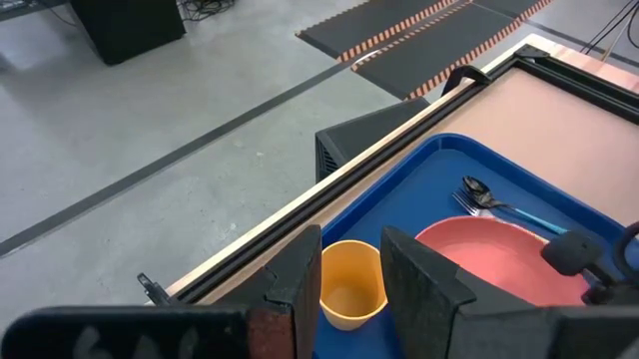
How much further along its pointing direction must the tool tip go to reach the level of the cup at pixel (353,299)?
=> 9.9 in
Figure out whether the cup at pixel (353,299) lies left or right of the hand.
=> right
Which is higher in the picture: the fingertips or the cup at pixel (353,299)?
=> the fingertips
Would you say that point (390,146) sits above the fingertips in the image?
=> yes
